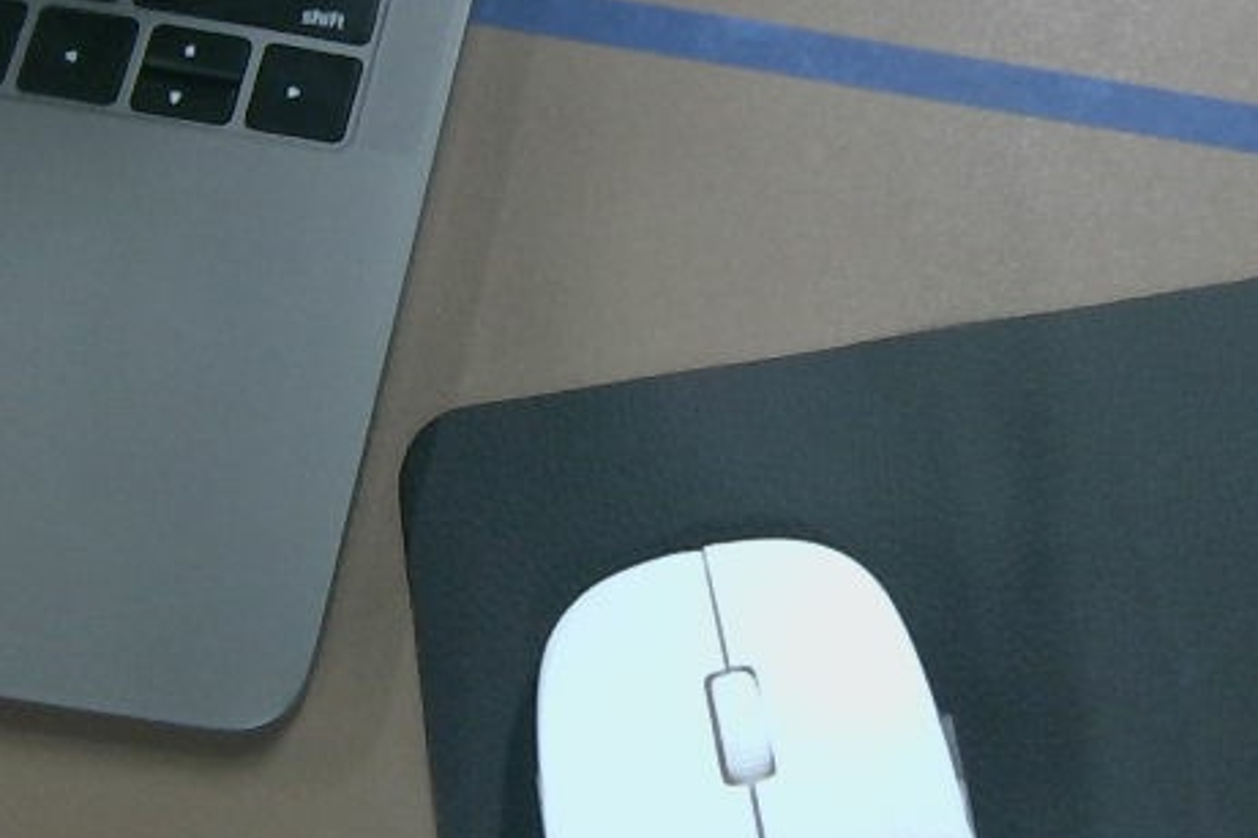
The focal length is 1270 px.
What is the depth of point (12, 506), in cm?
19.3
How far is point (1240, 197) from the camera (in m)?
0.23
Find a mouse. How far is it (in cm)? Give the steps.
Location: (751, 790)
Opposite edges: (538, 758), (956, 758)
Span in the image = 956 - 538 = 418 px
True span ≈ 5.7 cm
Depth = focal length * true span / span in the image = 1270 * 5.7 / 418 = 17.3 cm
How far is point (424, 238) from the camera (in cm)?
21.8
